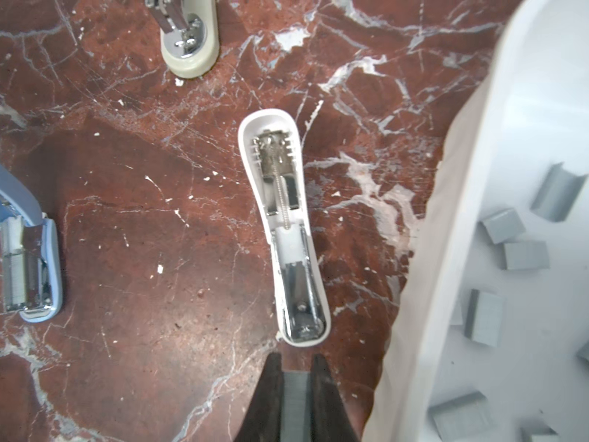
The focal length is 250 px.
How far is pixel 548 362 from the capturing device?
0.12 metres

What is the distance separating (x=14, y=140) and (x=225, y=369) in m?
0.21

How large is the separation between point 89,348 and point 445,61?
0.882 feet

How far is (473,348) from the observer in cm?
12.5

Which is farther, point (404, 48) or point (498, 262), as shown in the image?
point (404, 48)

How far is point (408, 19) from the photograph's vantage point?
153 mm

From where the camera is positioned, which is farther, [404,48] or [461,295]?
[404,48]

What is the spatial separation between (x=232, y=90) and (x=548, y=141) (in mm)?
179

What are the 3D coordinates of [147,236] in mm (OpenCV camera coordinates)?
(-93, 9, 155)

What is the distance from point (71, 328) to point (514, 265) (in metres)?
0.26

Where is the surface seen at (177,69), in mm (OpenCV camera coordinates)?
(-75, -91, 159)

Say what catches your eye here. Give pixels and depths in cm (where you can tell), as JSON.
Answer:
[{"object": "small white stapler", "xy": [284, 237], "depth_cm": 12.8}, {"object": "white tray", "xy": [465, 192]}]

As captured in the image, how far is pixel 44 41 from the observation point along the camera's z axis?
0.18m

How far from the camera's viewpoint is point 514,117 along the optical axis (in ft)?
0.44

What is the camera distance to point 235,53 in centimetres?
16.3

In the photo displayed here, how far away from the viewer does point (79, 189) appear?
0.16 meters

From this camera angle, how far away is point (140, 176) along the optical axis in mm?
160
